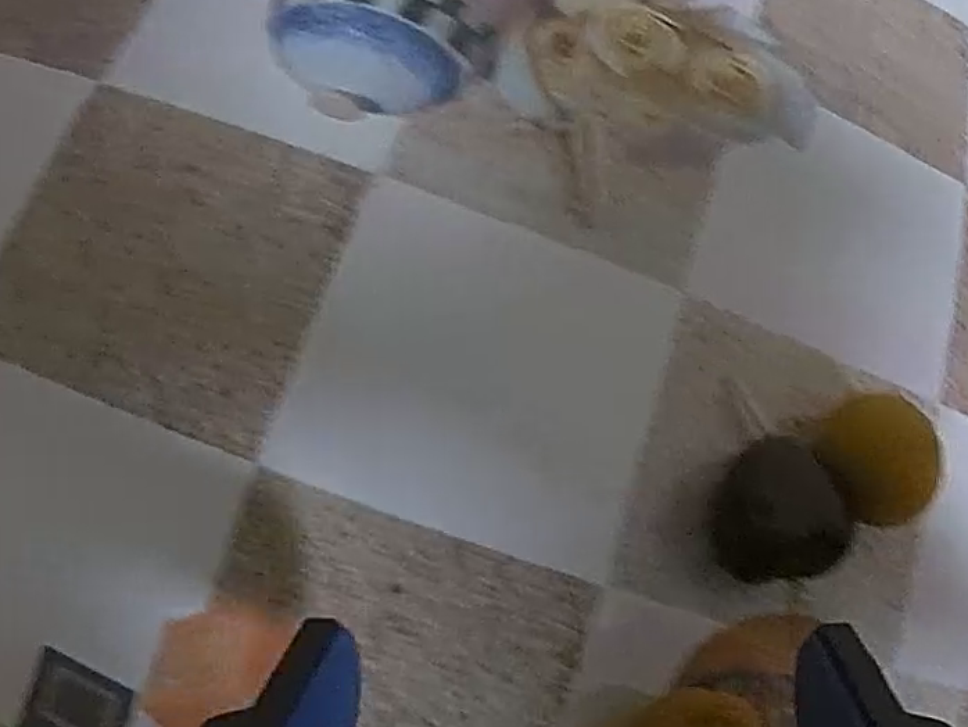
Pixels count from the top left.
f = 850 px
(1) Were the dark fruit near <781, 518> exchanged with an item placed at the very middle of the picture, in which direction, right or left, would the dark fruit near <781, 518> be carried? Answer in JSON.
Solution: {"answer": "left"}
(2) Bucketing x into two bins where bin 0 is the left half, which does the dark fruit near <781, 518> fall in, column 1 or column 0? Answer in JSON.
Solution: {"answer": "column 1"}
